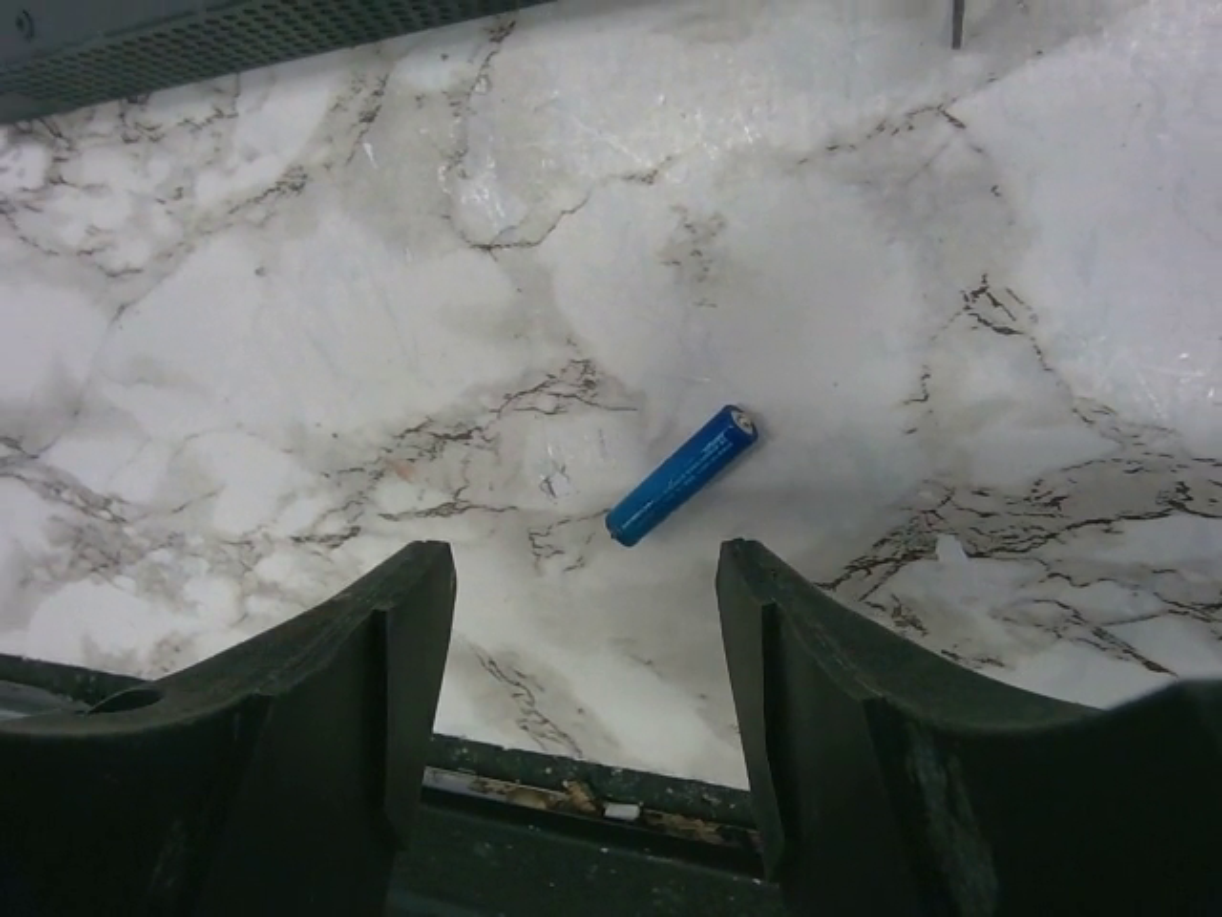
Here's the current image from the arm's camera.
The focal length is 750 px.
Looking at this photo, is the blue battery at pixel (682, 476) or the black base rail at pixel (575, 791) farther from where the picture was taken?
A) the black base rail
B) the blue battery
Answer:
A
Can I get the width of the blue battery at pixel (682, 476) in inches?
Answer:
0.4in
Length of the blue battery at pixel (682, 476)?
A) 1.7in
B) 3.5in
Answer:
A
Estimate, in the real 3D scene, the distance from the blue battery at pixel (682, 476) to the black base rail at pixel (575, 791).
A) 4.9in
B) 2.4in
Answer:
A
